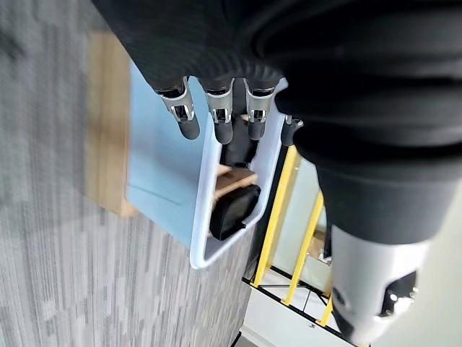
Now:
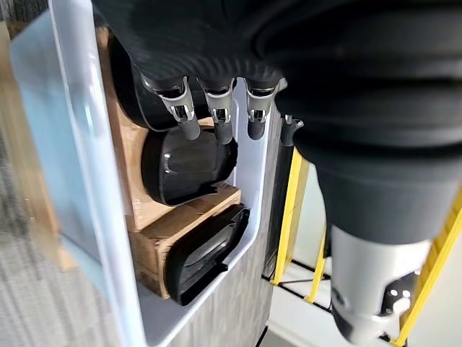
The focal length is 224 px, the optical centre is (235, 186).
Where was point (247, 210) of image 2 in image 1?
[259, 190]
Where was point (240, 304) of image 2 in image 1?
[220, 301]
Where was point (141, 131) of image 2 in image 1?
hidden
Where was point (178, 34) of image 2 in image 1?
on the gripper
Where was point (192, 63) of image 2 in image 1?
on the gripper
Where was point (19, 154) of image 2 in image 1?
[100, 108]
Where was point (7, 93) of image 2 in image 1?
[107, 58]
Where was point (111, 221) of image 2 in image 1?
[211, 147]
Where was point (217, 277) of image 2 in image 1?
[236, 235]
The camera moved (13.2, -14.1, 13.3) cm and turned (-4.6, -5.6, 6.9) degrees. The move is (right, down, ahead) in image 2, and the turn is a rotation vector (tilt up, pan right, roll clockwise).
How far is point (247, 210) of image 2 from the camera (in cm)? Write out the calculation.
Match in image 1: (259, 190)
Lens distortion: small
Without the rotation = (259, 190) rotated by (4.6, 5.6, -6.9) degrees = (281, 168)
Parallax in y = 168 - 210 = -42 px
Pixels from centre = 168 - 186 = -18 px
Depth = (focal length * move down - pixels from centre * move ahead) / parallax = (224 * (-14.1) - (-18) * 13.3) / (-42) = (-3158.4 - (-239.4)) / (-42) = -2919 / (-42) = 69.5 cm
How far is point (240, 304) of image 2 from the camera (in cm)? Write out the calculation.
Match in image 1: (220, 301)
Lens distortion: small
Without the rotation = (220, 301) rotated by (4.6, 5.6, -6.9) degrees = (254, 279)
Parallax in y = 279 - 304 = -25 px
Pixels from centre = 279 - 186 = 93 px
Depth = (focal length * move down - pixels from centre * move ahead) / parallax = (224 * (-14.1) - 93 * 13.3) / (-25) = (-3158.4 - 1236.9) / (-25) = -4395.3 / (-25) = 175.8 cm
